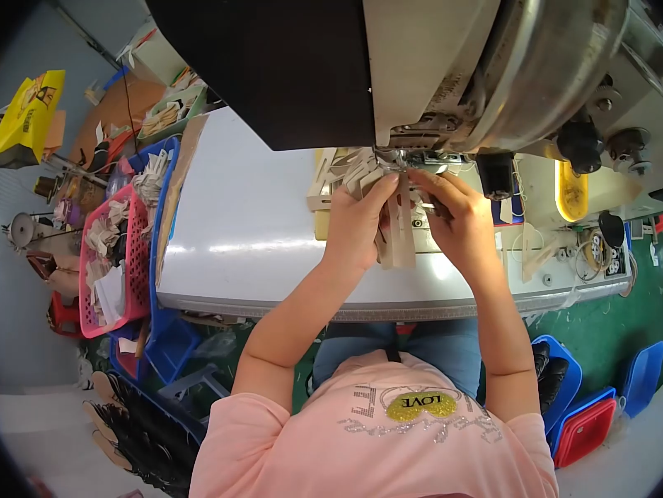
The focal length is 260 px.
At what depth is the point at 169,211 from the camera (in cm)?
53.3

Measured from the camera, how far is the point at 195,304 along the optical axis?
488mm

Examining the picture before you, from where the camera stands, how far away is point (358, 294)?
409 millimetres

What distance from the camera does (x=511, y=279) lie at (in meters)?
0.366

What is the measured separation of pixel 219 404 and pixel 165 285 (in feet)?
1.210

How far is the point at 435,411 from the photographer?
0.218 m

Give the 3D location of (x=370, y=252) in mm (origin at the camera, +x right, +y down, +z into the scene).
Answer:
(40, 3, 257)

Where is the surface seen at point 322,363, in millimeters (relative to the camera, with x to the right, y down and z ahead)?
(-23, 264, 547)

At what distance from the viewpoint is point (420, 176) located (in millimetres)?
230

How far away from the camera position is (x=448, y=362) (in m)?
0.453

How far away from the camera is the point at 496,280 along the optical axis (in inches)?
8.86

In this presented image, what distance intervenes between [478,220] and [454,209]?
0.082ft

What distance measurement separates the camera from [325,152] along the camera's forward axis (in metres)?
0.452

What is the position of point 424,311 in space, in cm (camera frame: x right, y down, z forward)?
(15.7, 10.5, 40.1)
